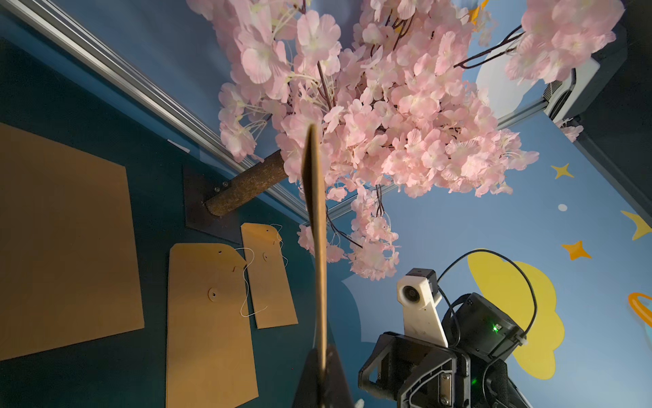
The distance between the camera and the point at <584, 42> comes out to 0.21 meters.
Looking at the point at <379, 50> and the point at <165, 151>, the one further back is the point at <165, 151>.
The distance from the camera to the point at <63, 302> is 0.23 meters.
The point at <115, 69> sits 0.33 meters from the camera.
Along the camera's viewing axis, the point at <172, 377> is 0.30 meters out.
The distance from the camera to the point at <330, 40> is 0.20 meters.
In the real scene, the point at <115, 69> and the point at <379, 50> are separated by 0.38 meters, point to point.
